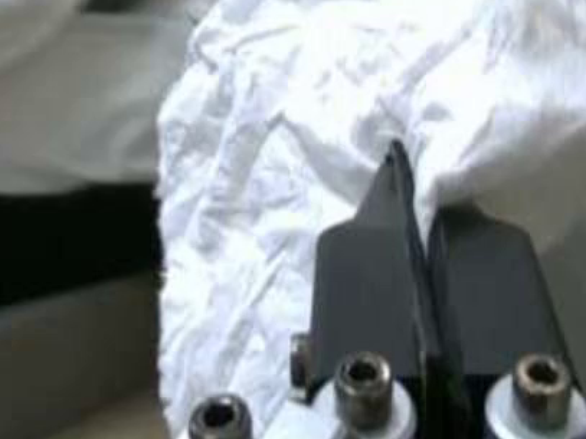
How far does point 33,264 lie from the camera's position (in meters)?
1.123

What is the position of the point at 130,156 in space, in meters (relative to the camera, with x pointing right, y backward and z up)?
(-0.263, -1.180, 0.077)

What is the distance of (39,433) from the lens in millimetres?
1179

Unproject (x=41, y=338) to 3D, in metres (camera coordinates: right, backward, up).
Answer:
(-0.390, -1.139, -0.140)

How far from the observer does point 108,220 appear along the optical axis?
1226mm

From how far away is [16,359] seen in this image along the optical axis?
1113 millimetres

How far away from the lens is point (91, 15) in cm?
114.4

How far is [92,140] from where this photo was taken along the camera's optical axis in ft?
3.754

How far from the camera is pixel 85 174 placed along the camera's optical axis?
1134 millimetres

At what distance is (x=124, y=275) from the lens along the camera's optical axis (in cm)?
126.2

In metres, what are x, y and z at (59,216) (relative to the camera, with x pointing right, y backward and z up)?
(-0.368, -1.159, 0.003)

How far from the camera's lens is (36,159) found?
109.0cm
